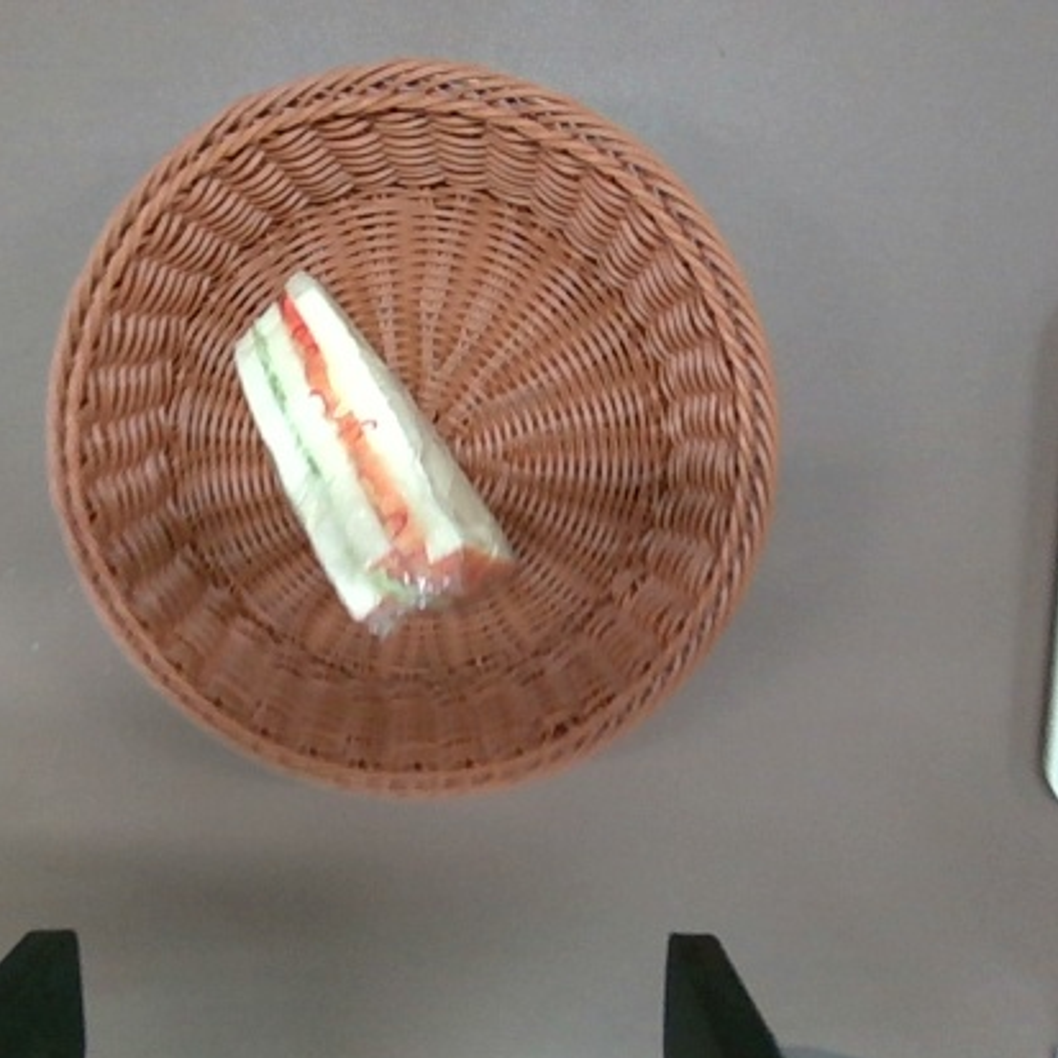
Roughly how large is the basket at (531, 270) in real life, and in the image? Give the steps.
Real size ≈ 28.9 cm
Edges: (412, 62), (412, 792)
Size in pixels = 792 − 62 = 730 px
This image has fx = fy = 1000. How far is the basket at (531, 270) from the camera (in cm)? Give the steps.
Depth = focal length × real size / size in pixels = 1000 × 28.9 / 730 = 39.6 cm
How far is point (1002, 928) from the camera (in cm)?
52.4
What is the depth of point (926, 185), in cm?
41.3
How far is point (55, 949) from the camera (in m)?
0.140
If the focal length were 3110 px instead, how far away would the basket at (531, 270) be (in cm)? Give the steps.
Depth = focal length × real size / size in pixels = 3110 × 28.9 / 730 = 123.1 cm
